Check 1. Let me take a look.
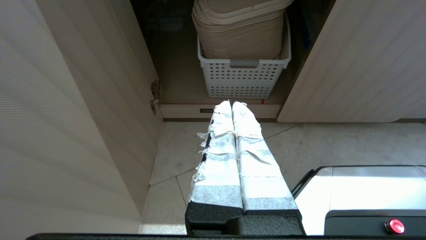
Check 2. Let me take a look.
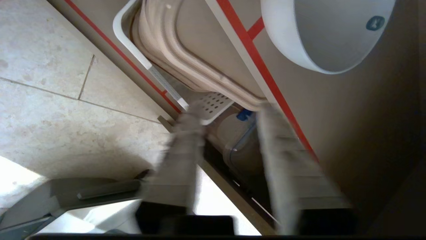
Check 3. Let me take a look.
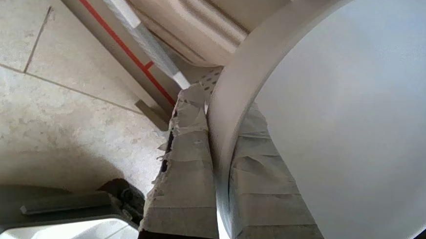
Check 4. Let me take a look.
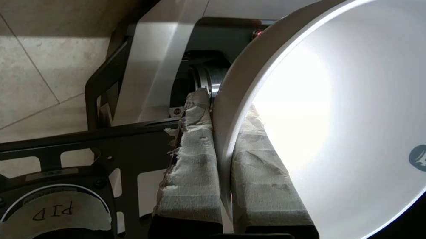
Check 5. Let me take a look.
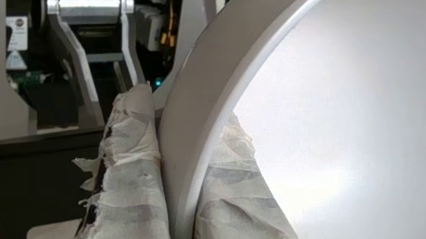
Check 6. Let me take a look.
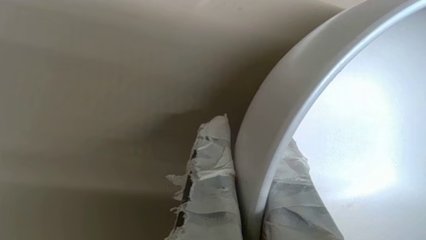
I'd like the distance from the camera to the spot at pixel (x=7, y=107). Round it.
14 cm.

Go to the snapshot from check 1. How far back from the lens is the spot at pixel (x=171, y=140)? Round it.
77 cm.

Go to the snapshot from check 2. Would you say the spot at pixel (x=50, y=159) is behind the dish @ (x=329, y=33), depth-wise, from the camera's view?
Yes.

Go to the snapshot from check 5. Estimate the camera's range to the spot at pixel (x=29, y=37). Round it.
83 cm.

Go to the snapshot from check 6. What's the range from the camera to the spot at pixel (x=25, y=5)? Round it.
14 cm.

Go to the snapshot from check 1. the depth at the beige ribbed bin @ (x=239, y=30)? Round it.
53 cm.

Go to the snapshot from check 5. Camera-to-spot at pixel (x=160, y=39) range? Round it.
98 cm.

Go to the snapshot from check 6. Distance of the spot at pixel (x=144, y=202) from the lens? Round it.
17 cm.

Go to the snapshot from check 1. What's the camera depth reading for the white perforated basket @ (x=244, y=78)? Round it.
65 cm.

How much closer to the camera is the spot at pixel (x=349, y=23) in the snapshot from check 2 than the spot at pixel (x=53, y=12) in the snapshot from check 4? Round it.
35 cm.

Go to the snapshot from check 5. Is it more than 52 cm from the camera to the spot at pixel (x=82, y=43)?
Yes.

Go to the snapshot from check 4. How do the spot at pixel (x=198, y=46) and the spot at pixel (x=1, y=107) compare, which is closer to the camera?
The spot at pixel (x=198, y=46).

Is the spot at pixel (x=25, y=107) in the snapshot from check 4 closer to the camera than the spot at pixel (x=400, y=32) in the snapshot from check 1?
No.

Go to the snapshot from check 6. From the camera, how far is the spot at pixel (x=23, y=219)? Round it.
16 cm.

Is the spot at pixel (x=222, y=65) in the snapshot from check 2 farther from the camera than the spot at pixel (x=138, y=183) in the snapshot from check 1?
No.

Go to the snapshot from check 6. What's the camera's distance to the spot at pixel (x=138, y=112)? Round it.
16 cm.

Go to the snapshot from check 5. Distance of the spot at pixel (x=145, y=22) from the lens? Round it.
95 cm.

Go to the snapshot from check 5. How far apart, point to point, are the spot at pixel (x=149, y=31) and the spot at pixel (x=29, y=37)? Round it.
23 cm.

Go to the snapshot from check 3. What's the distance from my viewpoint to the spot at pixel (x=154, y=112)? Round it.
59 cm.

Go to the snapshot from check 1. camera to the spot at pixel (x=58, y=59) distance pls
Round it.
27 cm.

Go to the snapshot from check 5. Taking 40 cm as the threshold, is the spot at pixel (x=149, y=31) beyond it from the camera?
Yes.

